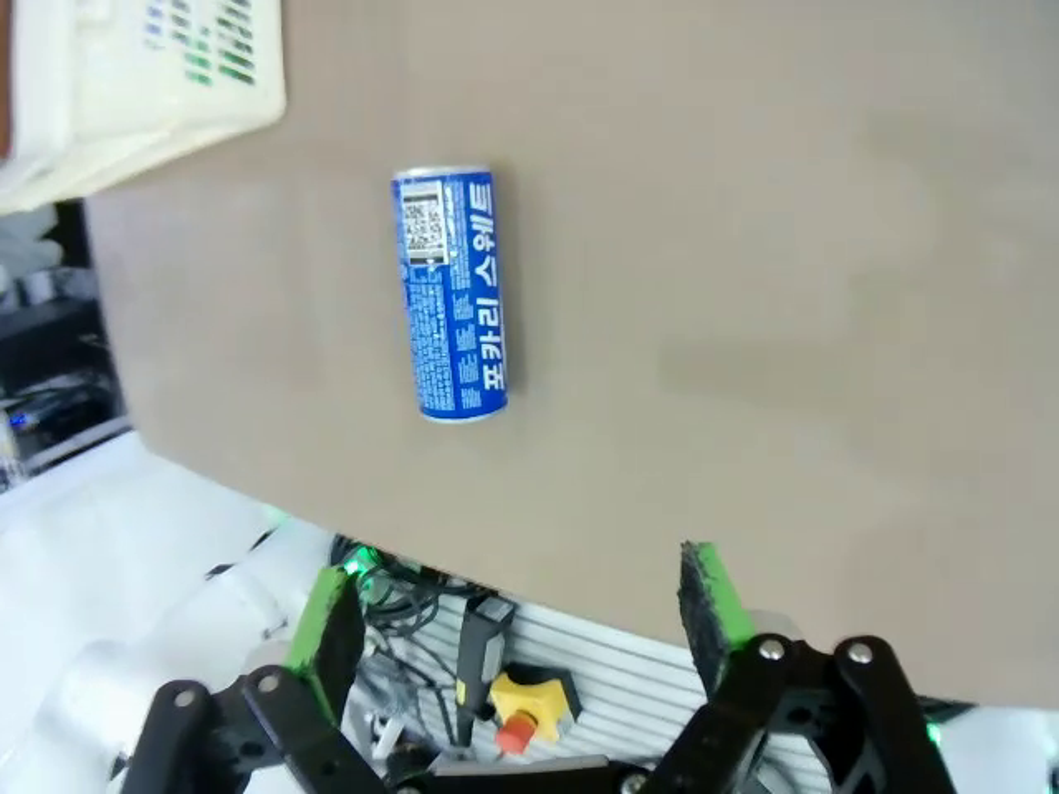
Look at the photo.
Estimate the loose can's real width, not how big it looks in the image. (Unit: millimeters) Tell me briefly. roughly 53 mm
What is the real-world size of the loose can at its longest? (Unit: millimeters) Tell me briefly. 138 mm or so.
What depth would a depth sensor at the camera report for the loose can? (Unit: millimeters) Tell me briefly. Roughly 304 mm.
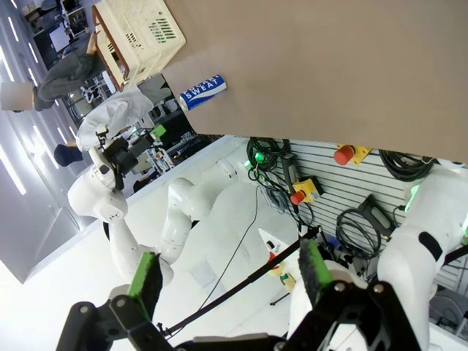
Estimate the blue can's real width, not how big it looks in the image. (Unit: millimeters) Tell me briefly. roughly 53 mm
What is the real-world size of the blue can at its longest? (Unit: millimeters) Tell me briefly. 136 mm or so.
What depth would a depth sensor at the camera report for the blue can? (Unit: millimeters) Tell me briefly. Roughly 682 mm.
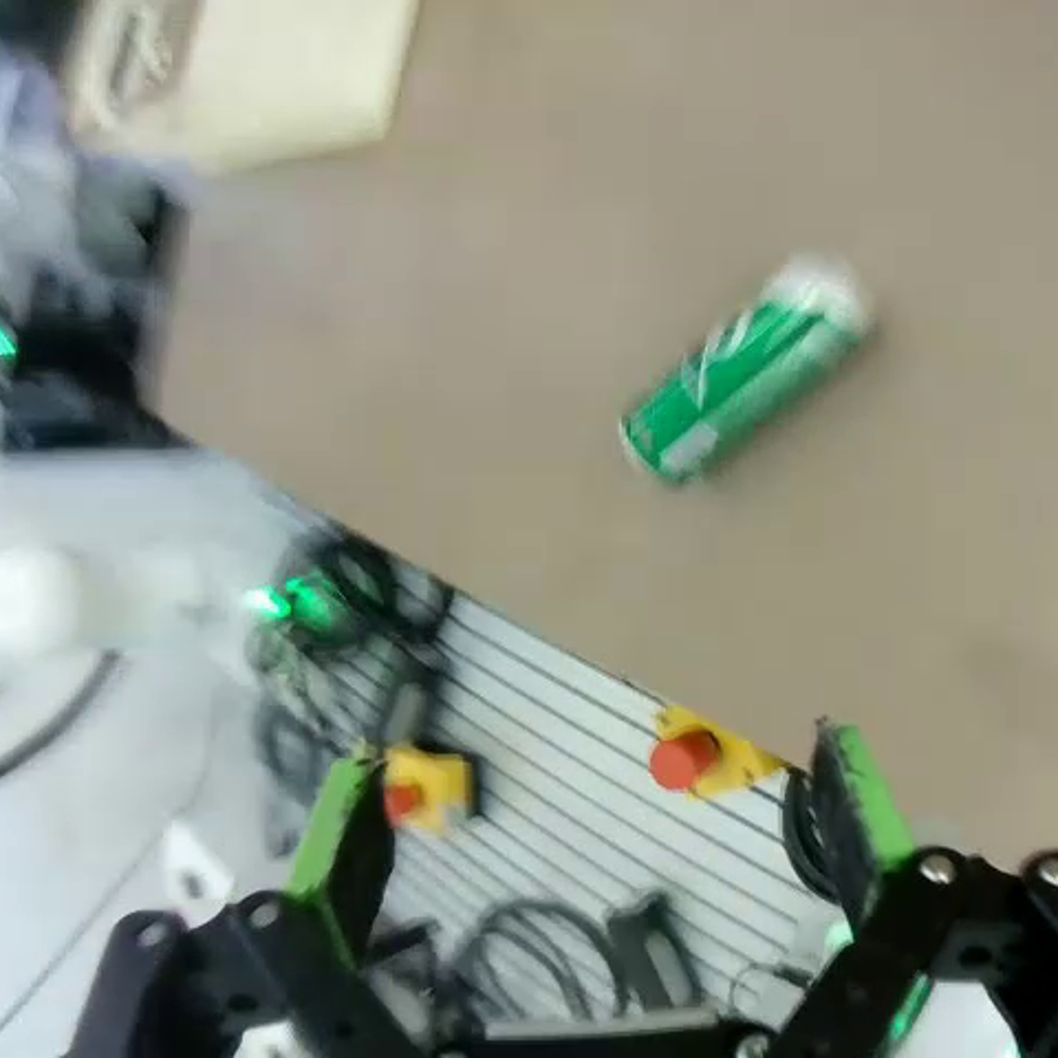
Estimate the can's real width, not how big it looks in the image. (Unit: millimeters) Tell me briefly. roughly 51 mm
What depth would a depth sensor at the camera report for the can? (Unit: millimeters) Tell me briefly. Roughly 368 mm.
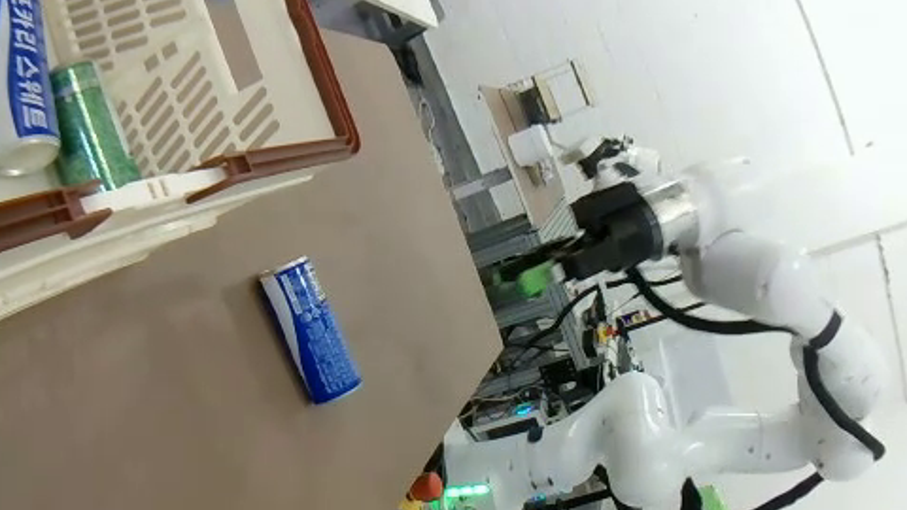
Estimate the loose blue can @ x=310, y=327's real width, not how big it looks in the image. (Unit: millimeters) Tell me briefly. roughly 53 mm
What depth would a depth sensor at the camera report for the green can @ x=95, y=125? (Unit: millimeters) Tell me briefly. Roughly 399 mm.
